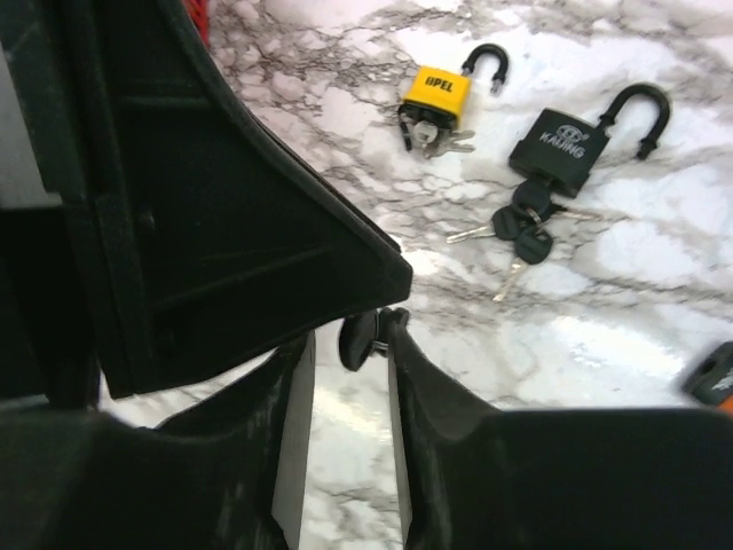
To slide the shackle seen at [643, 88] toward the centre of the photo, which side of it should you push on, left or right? Right
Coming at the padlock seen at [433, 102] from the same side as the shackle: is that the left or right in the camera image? Right
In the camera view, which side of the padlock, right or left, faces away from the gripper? Right
